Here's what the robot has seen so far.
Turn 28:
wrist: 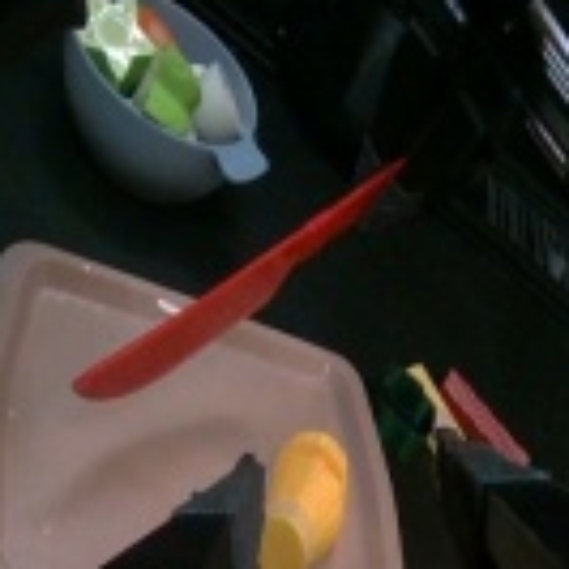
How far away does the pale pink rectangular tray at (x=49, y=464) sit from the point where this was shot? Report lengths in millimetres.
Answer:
About 304 mm from the camera.
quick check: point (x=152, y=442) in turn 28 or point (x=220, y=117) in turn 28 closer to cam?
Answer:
Point (x=152, y=442) in turn 28 is closest.
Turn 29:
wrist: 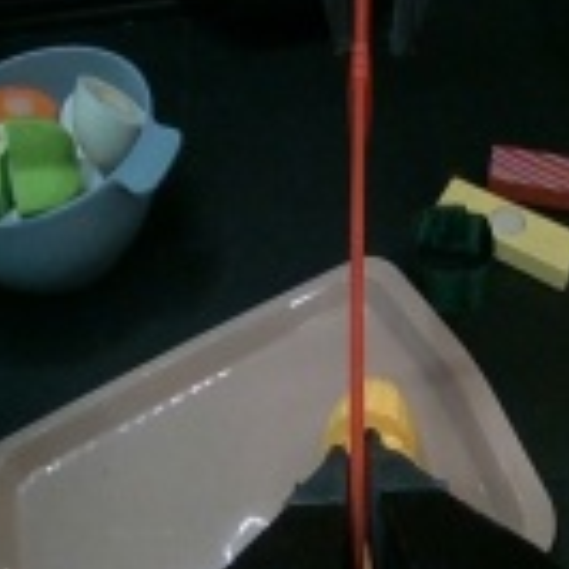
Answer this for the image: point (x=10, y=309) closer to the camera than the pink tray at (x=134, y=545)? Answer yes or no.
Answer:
no
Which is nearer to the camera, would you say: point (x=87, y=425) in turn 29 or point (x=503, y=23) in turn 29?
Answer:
The closer one is point (x=87, y=425) in turn 29.
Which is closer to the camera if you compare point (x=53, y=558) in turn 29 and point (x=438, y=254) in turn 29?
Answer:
Point (x=53, y=558) in turn 29, it seems.
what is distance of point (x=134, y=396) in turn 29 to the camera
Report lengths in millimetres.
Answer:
Roughly 321 mm from the viewpoint.
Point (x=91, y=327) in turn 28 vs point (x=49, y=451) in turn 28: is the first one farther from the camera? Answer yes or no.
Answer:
yes
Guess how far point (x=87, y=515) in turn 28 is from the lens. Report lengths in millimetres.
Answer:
It's 299 mm away.
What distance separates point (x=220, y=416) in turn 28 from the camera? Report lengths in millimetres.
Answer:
Close to 364 mm.
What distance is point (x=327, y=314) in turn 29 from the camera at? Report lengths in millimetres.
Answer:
It's about 348 mm away.
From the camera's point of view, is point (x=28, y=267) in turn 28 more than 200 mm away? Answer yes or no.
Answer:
yes
